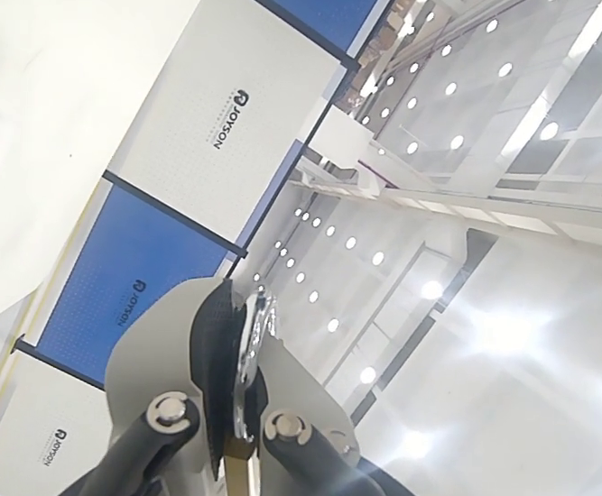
greater camera distance (the spot at pixel (517,473), the spot at pixel (469,40)):
The spot at pixel (469,40)
farther from lens, the spot at pixel (457,391) or the spot at pixel (228,203):
The spot at pixel (457,391)
the spot at pixel (457,391) / the spot at pixel (228,203) distance:
15 feet
camera depth of the spot at pixel (140,261):
10 feet
camera-to-spot at pixel (386,284) distance:
24 feet
